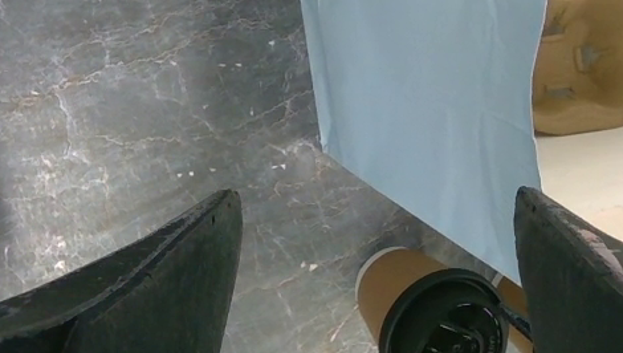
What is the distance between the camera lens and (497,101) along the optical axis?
16.8cm

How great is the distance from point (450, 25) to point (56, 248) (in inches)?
11.54

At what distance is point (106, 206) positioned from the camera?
0.38 meters

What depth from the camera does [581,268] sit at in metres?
0.09

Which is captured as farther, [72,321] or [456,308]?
[456,308]

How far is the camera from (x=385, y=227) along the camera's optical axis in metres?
0.44

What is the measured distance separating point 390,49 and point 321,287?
0.23 meters

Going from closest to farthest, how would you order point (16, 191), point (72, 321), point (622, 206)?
point (72, 321) → point (622, 206) → point (16, 191)

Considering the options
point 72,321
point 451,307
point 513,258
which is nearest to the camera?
point 72,321

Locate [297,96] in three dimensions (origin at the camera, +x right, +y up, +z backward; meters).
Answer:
(-0.009, 0.055, -0.396)

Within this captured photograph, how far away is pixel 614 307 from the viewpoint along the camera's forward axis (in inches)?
3.16

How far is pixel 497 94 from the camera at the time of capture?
0.548 feet

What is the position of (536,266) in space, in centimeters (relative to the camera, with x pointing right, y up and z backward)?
(4.9, -2.0, -12.2)

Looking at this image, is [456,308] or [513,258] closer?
[513,258]

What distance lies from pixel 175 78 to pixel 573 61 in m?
0.28

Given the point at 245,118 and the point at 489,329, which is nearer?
the point at 489,329

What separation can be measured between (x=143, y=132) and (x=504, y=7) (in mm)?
273

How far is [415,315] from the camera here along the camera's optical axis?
343mm

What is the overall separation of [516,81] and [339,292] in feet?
1.01

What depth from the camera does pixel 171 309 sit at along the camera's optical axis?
0.341 ft

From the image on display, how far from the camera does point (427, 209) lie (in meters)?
0.24

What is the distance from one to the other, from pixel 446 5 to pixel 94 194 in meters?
0.27

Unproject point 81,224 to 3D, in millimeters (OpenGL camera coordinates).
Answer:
(-141, -29, -380)
